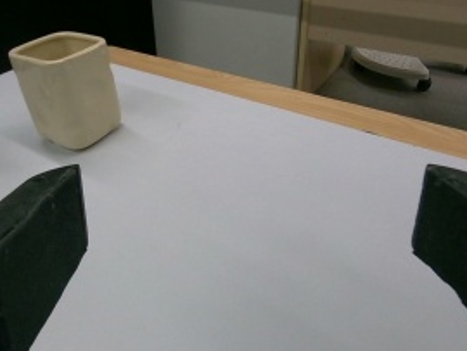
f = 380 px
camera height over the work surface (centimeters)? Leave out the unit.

23.3

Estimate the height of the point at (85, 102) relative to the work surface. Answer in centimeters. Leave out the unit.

5.8

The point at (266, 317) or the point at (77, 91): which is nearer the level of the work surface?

point at (266, 317)

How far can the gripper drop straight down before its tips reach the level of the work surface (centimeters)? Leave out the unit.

16.2

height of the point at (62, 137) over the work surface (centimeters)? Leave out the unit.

2.1

